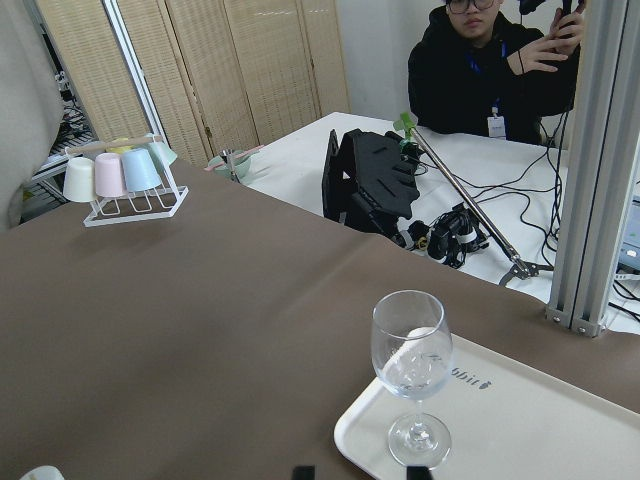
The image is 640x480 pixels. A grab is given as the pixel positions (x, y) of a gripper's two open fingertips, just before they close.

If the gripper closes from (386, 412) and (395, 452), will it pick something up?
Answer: No

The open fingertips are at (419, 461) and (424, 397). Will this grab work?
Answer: Yes

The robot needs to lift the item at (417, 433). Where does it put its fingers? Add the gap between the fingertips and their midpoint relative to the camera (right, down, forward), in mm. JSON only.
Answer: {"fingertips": [[393, 436], [444, 421]], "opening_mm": 62, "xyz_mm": [112, 218, 529]}

